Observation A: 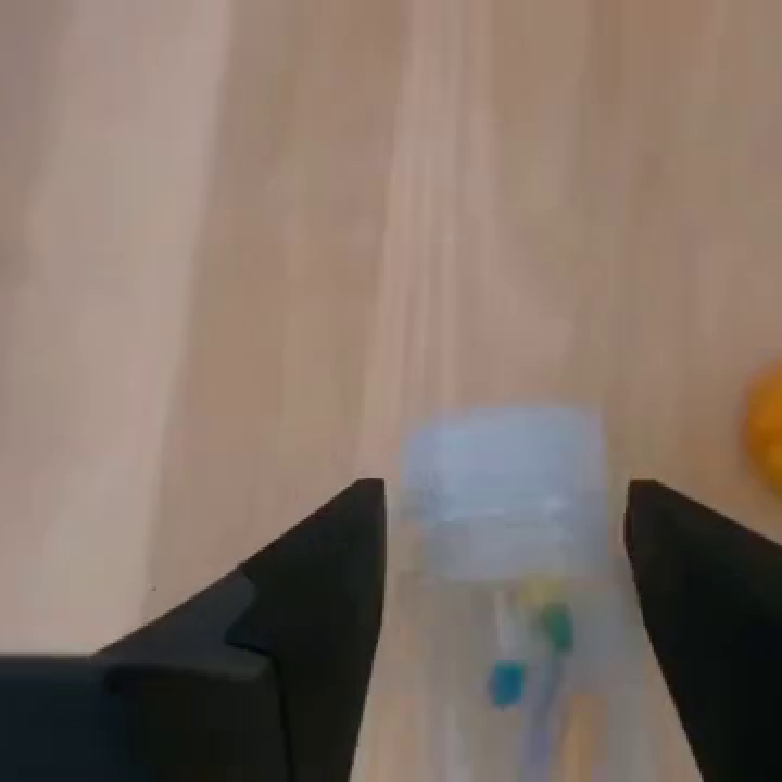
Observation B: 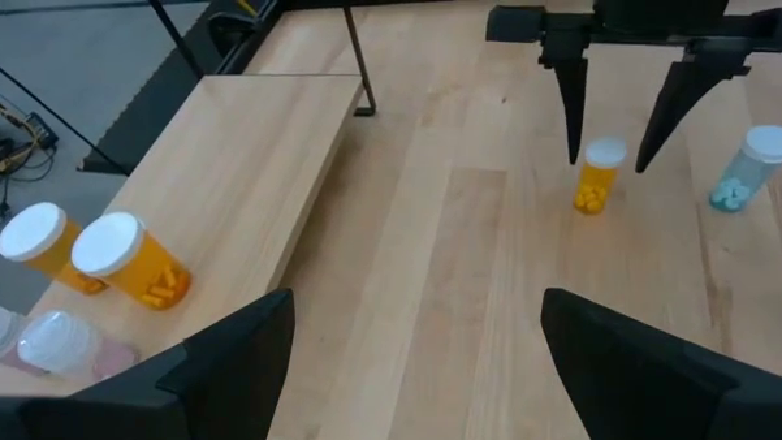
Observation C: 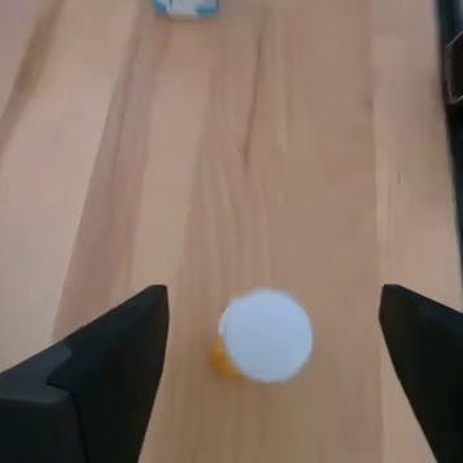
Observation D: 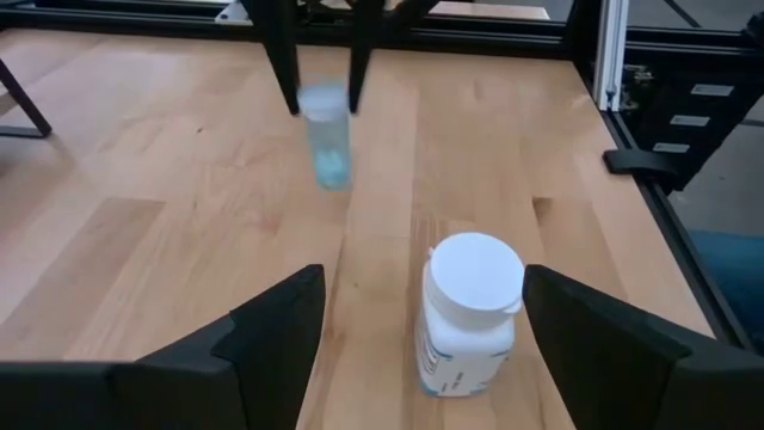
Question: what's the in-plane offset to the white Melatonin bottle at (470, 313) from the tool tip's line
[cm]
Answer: right: 2 cm, down: 3 cm

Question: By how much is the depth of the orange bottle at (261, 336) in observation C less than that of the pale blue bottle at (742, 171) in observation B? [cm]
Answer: 16 cm

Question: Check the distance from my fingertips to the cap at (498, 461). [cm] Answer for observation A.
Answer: about 4 cm

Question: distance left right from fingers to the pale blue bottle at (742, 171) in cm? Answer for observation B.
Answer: right: 23 cm

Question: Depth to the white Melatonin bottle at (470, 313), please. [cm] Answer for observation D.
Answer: about 15 cm

